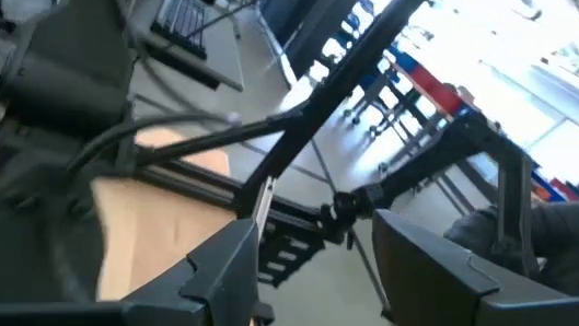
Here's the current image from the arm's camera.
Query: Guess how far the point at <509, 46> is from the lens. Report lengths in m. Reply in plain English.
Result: From the viewpoint of this photo, the point at <509, 46> is 4.5 m away.
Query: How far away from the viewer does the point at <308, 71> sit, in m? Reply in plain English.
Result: Relative to the camera, the point at <308, 71> sits at a depth of 4.7 m.
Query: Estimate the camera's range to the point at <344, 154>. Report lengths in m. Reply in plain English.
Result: The point at <344, 154> appears at a camera distance of 3.6 m.
